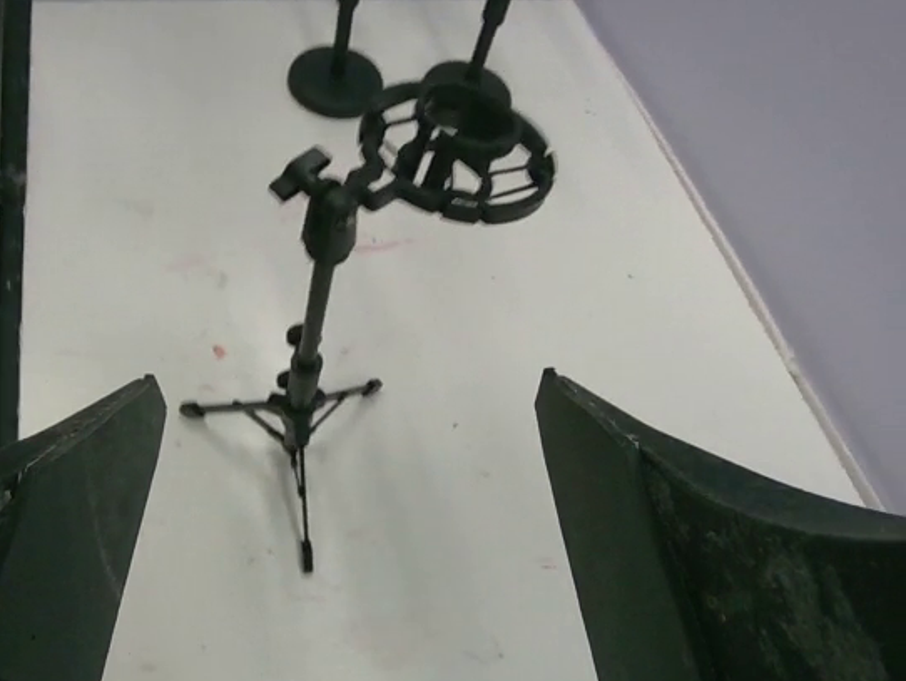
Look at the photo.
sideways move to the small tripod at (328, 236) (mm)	13 left
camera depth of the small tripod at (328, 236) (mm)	273
